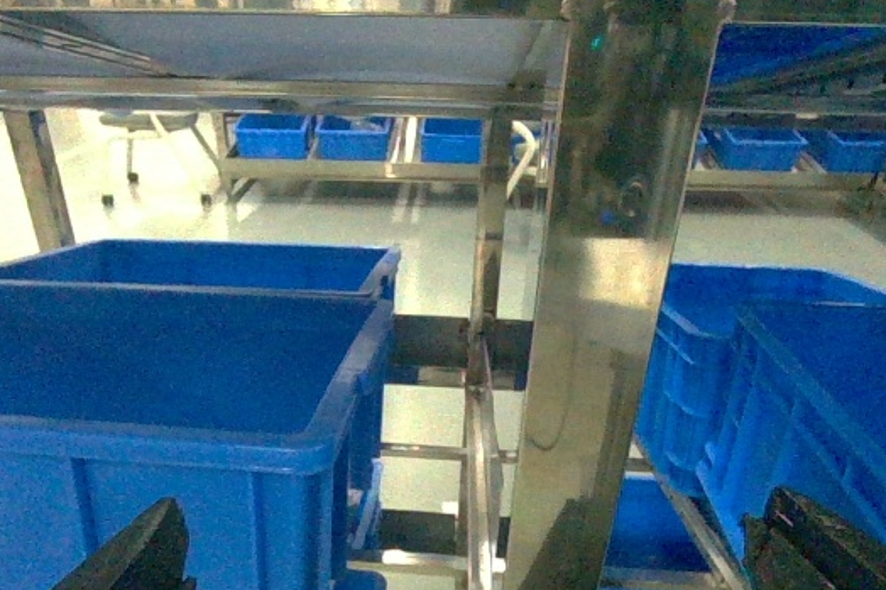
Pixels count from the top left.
By how much should the gripper move forward to bring its tips level with the shiny steel bar at pixel (x=645, y=10)?
=> 11.6 centimeters
The stainless-steel rack at pixel (x=599, y=36) is the target. How far do I shift sideways and vertically to align?
=> 3.9 centimeters right, 5.6 centimeters up
Would you say the shiny steel bar at pixel (x=645, y=10) is left or right of the gripper?
=> right
Robot self-check: advance 6 centimeters in gripper direction; still short of the stainless-steel rack at pixel (x=599, y=36)?
=> yes
Q: Based on the wrist camera image, which vertical direction must the end effector shift to point directly at the shiny steel bar at pixel (x=645, y=10)?
=> up
